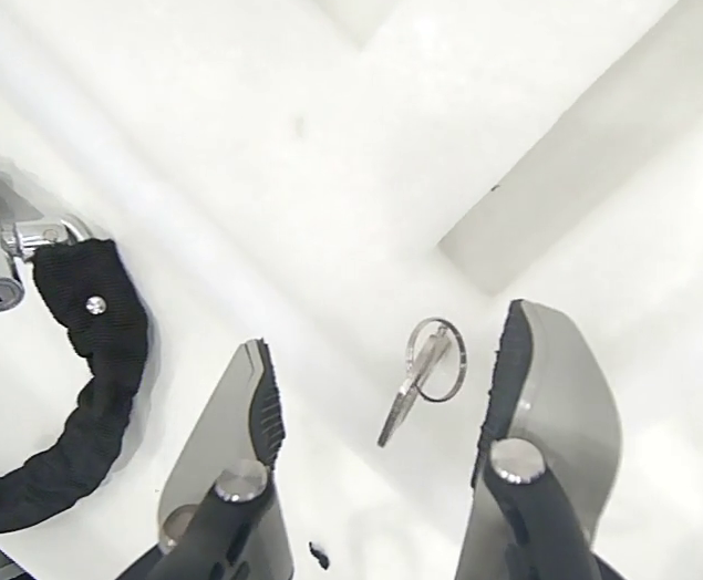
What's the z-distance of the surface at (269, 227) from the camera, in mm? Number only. 162
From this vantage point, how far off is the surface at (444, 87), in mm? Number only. 137
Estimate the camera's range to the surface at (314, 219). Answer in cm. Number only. 15.7
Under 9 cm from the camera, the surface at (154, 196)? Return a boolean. False
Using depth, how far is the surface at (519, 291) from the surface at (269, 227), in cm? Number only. 7.5
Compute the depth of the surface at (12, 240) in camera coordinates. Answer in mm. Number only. 220
